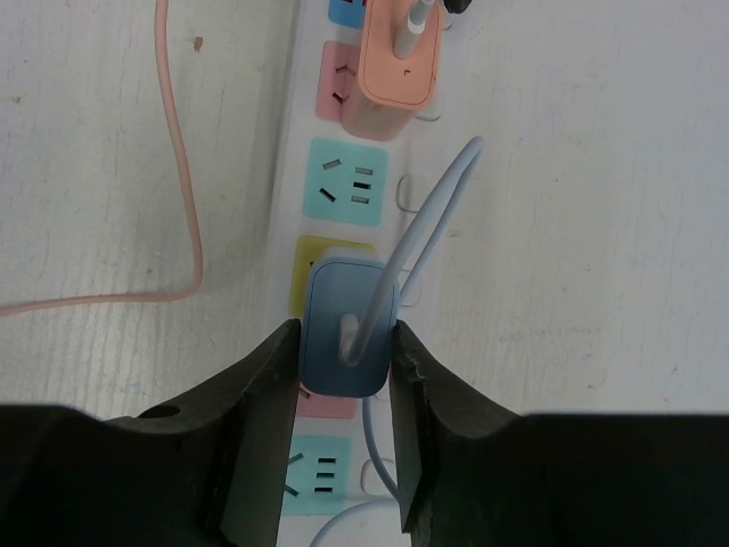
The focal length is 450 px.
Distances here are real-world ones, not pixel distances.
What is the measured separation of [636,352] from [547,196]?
0.350ft

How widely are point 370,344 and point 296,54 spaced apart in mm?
127

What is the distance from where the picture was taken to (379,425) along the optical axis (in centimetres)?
19.4

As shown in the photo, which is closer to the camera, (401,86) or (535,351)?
(401,86)

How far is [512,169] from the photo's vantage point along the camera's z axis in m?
0.24

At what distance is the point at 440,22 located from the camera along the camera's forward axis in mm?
149

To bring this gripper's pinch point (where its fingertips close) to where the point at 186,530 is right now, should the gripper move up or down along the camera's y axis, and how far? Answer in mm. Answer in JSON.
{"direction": "down", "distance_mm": 18}

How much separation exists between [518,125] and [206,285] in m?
0.18

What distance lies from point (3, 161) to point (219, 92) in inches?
3.73

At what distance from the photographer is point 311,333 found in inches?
5.31

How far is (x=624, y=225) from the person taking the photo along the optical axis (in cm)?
25.5

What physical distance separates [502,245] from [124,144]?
0.19 m

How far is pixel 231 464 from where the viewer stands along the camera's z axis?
7.2cm

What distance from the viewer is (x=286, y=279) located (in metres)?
0.18

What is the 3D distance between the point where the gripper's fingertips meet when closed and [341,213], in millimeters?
59

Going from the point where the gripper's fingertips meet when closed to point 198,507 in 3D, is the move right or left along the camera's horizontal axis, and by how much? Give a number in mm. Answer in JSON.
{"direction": "left", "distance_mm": 17}

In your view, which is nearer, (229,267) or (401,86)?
(401,86)

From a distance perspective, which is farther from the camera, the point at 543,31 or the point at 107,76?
the point at 543,31

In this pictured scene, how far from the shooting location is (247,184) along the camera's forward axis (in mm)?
209

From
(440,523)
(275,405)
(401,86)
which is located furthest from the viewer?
(401,86)

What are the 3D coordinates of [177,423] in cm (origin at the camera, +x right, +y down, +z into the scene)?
(-2.7, 2.1, 6.5)

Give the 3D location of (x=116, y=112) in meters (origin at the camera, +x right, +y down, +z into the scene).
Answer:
(-0.110, -0.075, 0.196)

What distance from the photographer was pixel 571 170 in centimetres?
24.7

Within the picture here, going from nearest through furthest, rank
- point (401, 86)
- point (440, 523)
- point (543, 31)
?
point (440, 523) < point (401, 86) < point (543, 31)

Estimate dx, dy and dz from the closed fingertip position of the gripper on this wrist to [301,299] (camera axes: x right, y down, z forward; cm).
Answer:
(-2.0, -0.9, 3.5)

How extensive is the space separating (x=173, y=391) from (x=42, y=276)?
0.246 feet

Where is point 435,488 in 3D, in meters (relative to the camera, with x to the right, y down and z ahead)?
(0.009, 0.027, 0.058)
